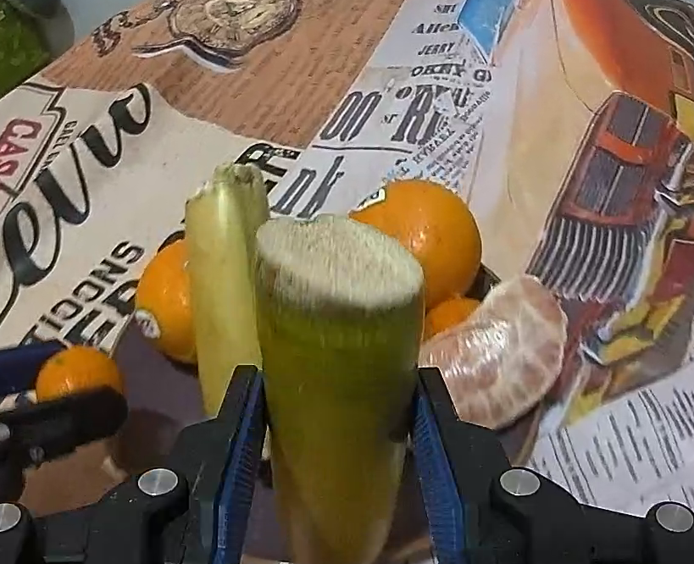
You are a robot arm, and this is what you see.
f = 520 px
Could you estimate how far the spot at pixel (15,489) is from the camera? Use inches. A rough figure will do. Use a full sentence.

The distance from the camera to the spot at pixel (15,489) is 4in.

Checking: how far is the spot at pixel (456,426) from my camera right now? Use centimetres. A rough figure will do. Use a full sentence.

The z-distance from the camera to the spot at pixel (456,426) is 10cm.

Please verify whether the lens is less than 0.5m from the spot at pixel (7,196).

yes

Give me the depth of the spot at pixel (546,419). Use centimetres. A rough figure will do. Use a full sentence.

The spot at pixel (546,419) appears at a camera distance of 21cm.

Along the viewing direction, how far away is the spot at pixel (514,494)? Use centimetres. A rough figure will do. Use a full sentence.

Measured from the camera, the spot at pixel (514,494) is 8cm away.

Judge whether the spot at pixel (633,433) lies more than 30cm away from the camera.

no

